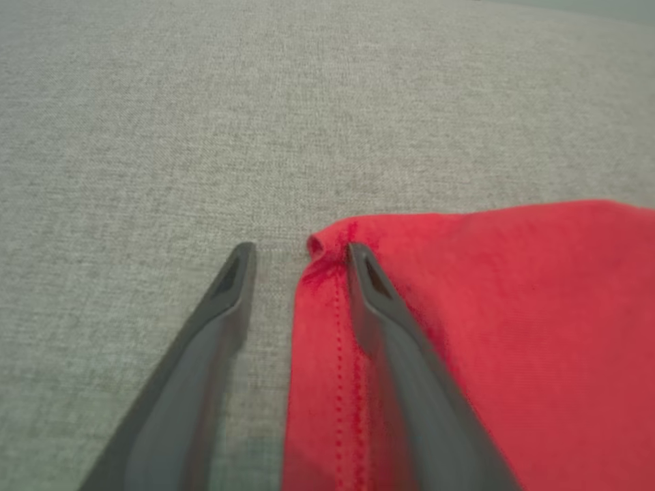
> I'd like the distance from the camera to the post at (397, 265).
not in frame
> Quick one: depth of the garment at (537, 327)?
0.10 m
